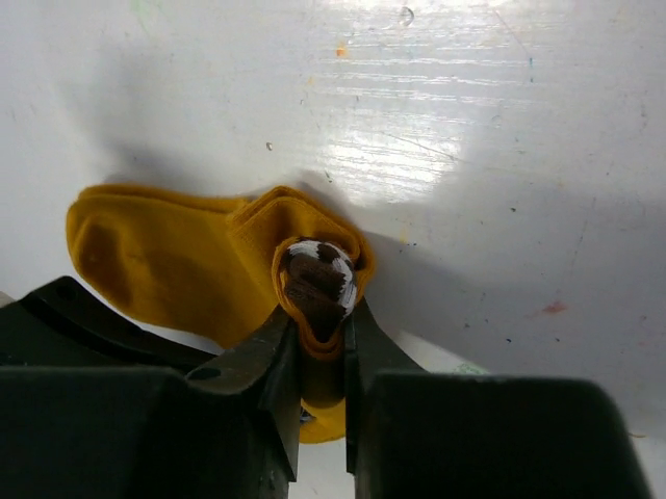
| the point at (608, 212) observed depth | 0.095m |
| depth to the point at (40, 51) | 0.198m |
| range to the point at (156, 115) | 0.171m |
